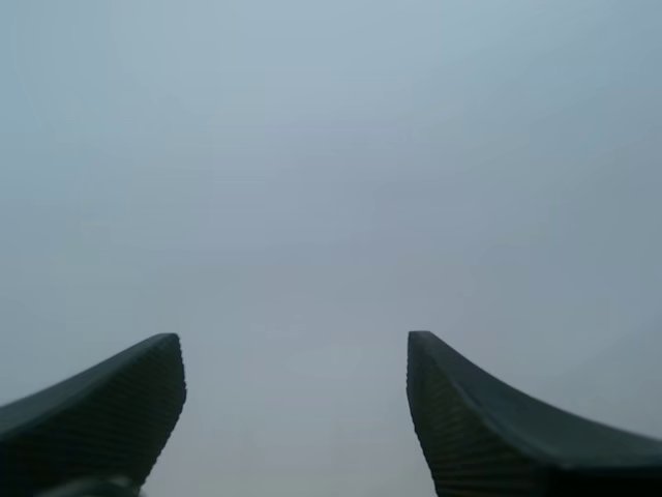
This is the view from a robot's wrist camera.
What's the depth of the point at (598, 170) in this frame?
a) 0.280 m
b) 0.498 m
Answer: a
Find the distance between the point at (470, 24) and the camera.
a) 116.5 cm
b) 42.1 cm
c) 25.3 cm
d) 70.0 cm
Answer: c
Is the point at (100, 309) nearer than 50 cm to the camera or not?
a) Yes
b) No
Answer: a
